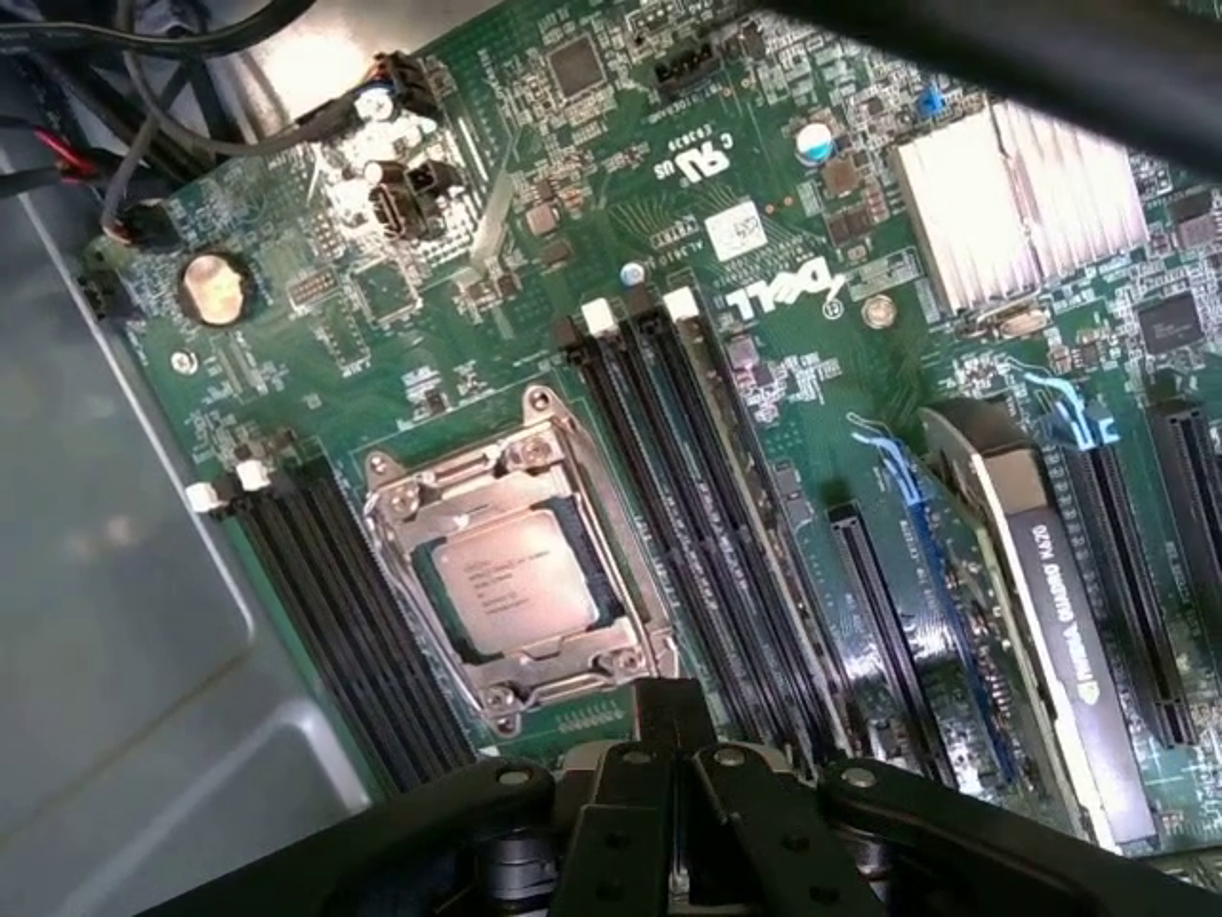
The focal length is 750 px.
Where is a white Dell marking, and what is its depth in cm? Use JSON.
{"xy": [812, 277], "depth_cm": 19.3}
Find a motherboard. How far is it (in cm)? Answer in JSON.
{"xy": [676, 339], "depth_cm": 19.6}
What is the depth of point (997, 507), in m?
0.132
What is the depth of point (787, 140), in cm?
18.6
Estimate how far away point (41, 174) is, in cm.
19.6
